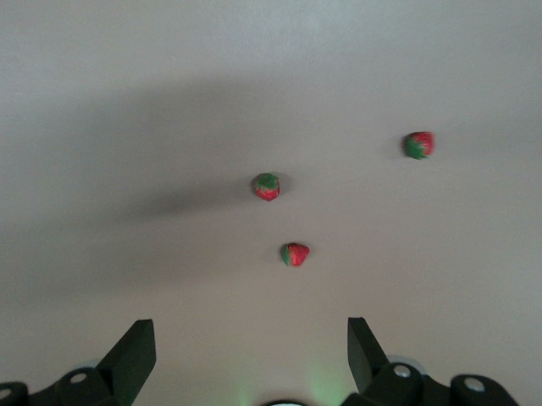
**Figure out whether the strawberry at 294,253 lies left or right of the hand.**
Right.

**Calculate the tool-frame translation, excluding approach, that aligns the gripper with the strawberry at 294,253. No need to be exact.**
Move 4 centimeters right and 4 centimeters down.

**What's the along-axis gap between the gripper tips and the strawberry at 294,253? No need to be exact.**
Around 28 centimeters to go.

